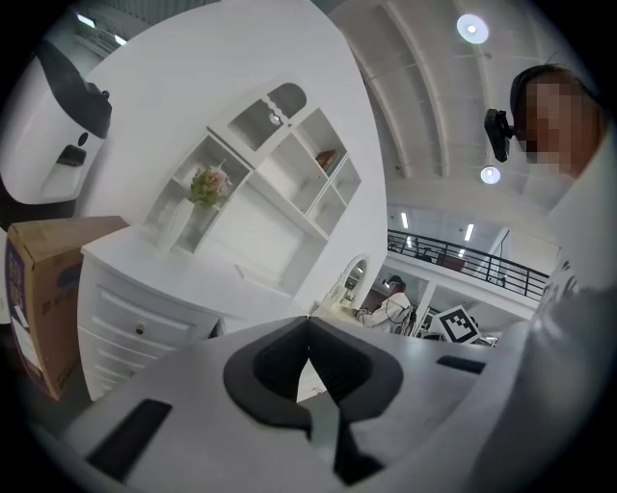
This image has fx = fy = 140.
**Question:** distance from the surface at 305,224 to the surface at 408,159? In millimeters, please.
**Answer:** roughly 6256 millimeters

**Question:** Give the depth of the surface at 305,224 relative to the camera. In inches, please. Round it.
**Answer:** I'd estimate 42 inches.

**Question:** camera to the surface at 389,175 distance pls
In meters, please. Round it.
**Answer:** The surface at 389,175 sits about 5.47 meters away.

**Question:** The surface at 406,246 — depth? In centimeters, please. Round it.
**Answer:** Estimated at 450 centimeters.

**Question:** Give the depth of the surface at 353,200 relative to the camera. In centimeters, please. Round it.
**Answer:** Estimated at 116 centimeters.

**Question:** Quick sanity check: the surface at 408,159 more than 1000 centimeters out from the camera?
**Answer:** no

